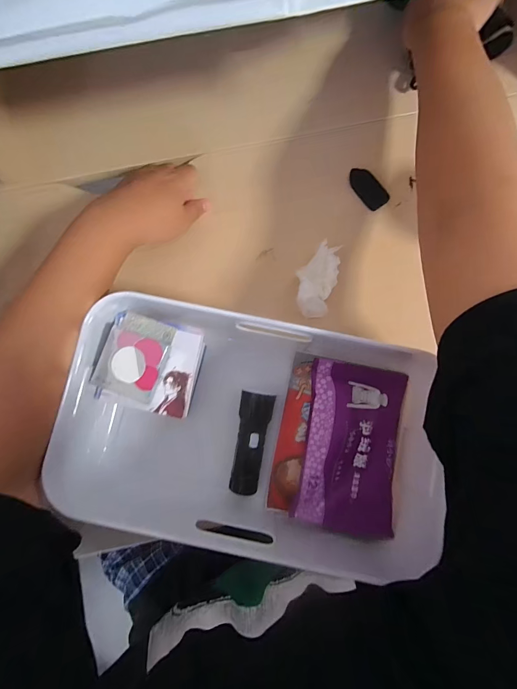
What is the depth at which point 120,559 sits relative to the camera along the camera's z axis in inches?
20.59

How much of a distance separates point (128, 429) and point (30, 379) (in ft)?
0.389

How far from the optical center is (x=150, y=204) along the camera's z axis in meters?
0.289

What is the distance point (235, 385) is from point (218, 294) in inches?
3.81

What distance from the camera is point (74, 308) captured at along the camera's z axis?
0.249 metres

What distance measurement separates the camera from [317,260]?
0.329 metres

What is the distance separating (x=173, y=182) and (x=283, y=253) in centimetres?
12.9

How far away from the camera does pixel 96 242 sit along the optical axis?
0.261 m

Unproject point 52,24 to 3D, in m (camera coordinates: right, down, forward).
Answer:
(-0.118, -0.184, 0.187)

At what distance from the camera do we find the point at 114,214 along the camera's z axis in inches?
10.66

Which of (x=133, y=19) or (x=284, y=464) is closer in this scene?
(x=133, y=19)

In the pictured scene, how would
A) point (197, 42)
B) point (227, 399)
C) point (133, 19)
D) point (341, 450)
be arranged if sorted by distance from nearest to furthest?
point (133, 19) < point (341, 450) < point (227, 399) < point (197, 42)

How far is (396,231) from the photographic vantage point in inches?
13.65

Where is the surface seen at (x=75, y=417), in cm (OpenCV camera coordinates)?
(-15.1, 6.0, 26.8)

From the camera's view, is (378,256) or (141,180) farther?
(378,256)

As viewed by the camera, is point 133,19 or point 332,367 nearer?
point 133,19

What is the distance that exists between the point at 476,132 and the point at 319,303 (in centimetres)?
17.0

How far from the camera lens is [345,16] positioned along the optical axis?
379mm

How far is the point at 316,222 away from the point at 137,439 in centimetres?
29.7

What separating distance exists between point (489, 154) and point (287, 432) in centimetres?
27.0

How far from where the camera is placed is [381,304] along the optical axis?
337 mm

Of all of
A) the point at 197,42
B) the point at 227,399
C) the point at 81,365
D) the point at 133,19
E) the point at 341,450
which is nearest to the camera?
the point at 133,19

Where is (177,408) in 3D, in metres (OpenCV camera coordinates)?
(-0.070, 0.055, 0.281)
